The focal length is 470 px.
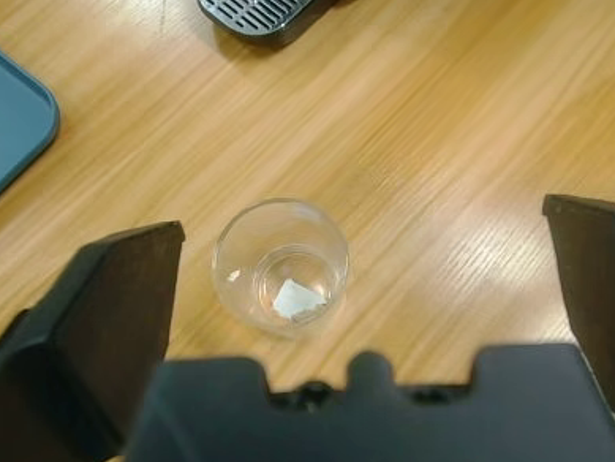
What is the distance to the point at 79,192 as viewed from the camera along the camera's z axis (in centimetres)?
36.5

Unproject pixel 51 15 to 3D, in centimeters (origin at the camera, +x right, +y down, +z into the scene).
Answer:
(-20.8, -17.6, 41.6)

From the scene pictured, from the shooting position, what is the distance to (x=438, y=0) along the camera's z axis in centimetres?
39.7

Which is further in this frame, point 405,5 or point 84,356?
point 405,5

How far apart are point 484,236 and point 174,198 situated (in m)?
0.229

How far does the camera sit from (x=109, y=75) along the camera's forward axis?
0.394m

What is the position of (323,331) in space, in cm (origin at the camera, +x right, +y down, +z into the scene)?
(1.1, 6.9, 32.0)

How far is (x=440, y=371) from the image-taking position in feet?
1.000

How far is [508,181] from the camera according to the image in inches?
13.49

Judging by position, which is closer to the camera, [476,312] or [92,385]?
[92,385]

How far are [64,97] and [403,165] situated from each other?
268 millimetres

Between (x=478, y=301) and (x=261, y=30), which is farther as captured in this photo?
(x=261, y=30)

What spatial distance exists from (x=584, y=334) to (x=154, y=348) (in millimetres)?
94

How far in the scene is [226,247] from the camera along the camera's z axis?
34.2cm

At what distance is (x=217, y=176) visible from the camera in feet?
1.188

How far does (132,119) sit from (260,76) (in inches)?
4.07

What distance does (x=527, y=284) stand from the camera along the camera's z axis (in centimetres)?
31.7
